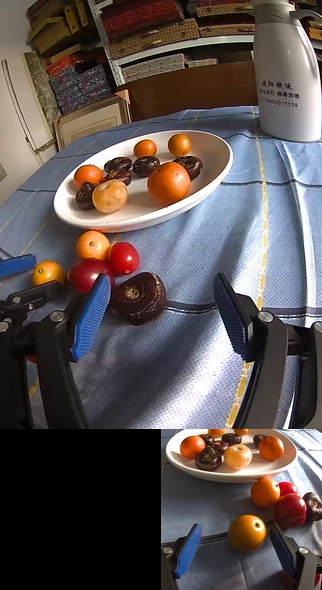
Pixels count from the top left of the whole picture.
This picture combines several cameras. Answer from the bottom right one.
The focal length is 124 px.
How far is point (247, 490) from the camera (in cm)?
17.8
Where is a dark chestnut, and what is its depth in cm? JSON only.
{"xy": [315, 505], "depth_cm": 13.9}
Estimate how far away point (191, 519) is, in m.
0.142
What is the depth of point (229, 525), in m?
0.140
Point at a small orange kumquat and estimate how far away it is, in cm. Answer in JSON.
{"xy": [247, 532], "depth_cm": 10.1}
